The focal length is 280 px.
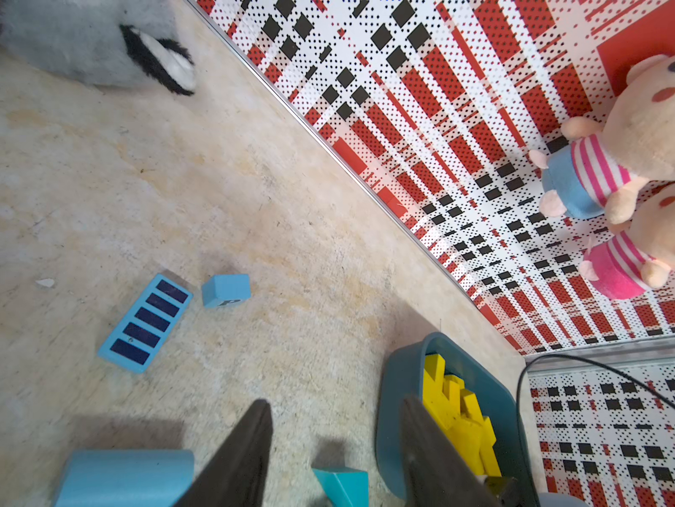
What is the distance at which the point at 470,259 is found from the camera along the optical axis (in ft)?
1.965

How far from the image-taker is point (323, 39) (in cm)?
38.0

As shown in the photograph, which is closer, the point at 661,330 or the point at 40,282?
the point at 40,282

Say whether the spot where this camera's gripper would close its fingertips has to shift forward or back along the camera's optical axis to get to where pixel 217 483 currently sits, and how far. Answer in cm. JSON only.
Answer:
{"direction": "back", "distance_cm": 3.5}

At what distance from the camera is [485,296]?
657mm

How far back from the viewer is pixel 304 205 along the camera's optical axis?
356 mm

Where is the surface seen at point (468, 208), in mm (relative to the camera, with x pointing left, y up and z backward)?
(-236, 75, -516)

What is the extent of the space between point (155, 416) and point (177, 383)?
21mm

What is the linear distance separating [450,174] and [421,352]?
0.299m

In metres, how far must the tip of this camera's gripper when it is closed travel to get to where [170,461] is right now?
0.137

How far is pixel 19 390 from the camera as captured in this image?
6.01 inches

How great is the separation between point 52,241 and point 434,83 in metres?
0.429

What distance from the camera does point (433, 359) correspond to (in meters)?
0.351

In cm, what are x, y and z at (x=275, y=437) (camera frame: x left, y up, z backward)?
(5.1, -14.2, -23.6)

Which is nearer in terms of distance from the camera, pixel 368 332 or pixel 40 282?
pixel 40 282

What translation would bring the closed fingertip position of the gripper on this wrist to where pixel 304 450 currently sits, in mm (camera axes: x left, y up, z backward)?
(28, -111, -154)

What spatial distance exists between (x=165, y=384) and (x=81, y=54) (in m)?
0.213

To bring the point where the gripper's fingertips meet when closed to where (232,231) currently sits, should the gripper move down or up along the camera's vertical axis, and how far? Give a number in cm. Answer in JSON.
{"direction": "up", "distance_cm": 7.0}

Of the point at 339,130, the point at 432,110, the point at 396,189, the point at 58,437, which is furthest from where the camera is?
the point at 396,189

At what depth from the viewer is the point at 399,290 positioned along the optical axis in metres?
0.439

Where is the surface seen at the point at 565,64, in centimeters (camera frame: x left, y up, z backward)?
(-26.6, 20.8, -33.4)

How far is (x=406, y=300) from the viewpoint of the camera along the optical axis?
1.444 ft

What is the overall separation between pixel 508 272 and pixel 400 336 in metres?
0.338

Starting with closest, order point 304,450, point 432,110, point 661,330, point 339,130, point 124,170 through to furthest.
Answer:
point 124,170 < point 304,450 < point 432,110 < point 339,130 < point 661,330

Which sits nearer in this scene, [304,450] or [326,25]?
[304,450]

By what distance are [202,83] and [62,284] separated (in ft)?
0.773

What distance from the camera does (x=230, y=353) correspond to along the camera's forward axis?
0.234m
